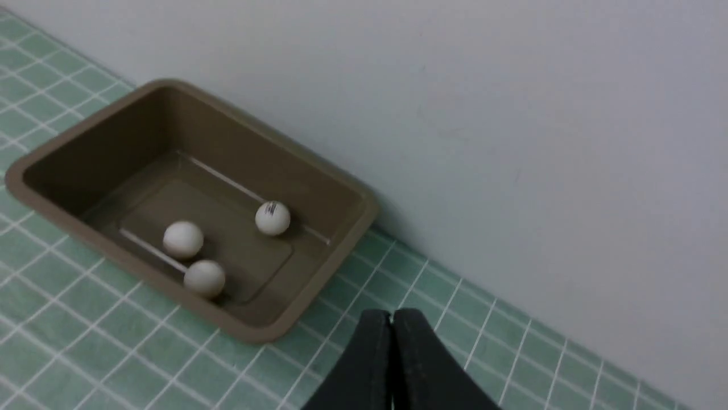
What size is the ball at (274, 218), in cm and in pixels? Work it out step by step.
True span ≈ 3.6 cm
Opposite edges: (255, 218), (290, 218)
Span in the image = 290 - 255 = 35 px
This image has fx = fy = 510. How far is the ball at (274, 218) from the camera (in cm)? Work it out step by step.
Distance from the camera = focal length * true span / span in the image = 510 * 3.6 / 35 = 52.5 cm
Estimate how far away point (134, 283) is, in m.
0.498
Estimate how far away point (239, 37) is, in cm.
51.9
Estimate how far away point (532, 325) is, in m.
0.566
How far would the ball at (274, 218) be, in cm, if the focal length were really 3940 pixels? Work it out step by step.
Distance from the camera = focal length * true span / span in the image = 3940 * 3.6 / 35 = 405.3 cm
